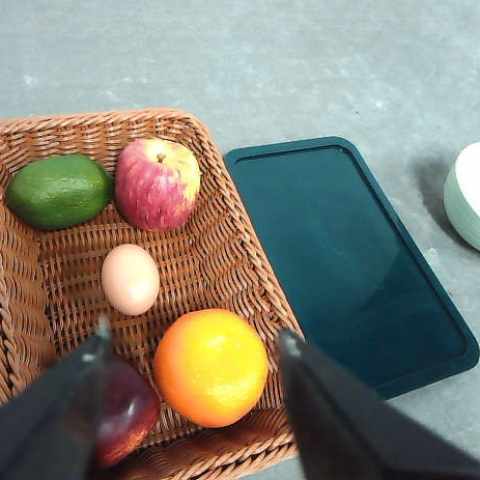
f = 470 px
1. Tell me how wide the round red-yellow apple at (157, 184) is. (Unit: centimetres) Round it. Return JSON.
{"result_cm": 7}
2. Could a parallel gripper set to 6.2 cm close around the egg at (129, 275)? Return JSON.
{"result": true}
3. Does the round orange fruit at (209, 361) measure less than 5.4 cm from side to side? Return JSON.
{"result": false}
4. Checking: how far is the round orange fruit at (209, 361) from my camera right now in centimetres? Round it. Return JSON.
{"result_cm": 30}
